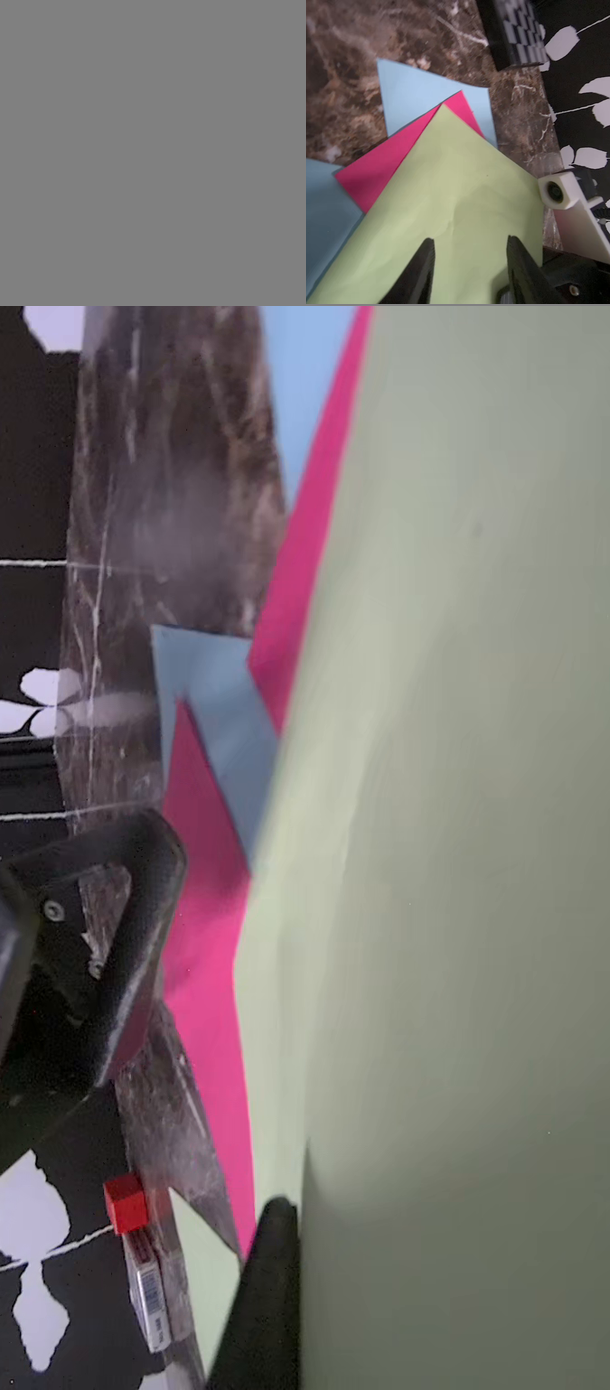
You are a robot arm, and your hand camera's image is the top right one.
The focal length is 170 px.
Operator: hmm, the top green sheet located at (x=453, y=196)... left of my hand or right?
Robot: Left.
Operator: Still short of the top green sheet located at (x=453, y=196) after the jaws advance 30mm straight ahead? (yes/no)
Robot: Yes.
